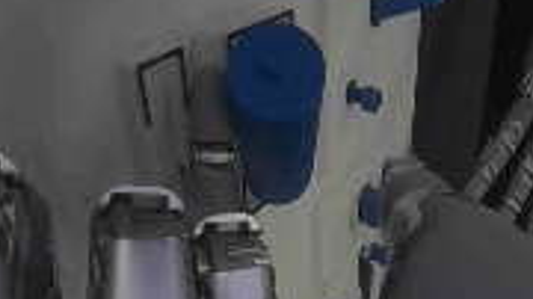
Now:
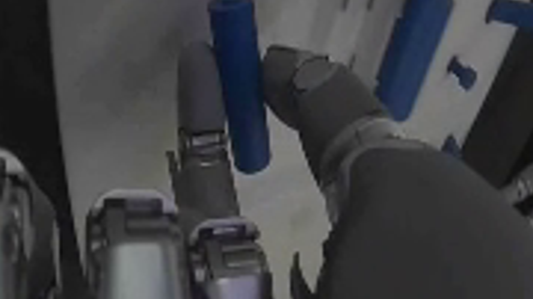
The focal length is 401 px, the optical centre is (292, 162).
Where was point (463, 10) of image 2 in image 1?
[339, 28]
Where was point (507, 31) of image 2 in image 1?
[407, 20]
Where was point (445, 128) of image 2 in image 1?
[373, 161]
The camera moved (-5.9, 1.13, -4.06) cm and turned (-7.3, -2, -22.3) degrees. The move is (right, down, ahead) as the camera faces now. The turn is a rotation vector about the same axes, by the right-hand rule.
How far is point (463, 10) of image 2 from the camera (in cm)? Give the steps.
Match in image 1: (339, 28)
Lens distortion: too large to triangulate
Depth ~ 25.7 cm
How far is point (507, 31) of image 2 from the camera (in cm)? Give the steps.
Match in image 1: (407, 20)
Lens distortion: too large to triangulate
Depth ~ 34.1 cm
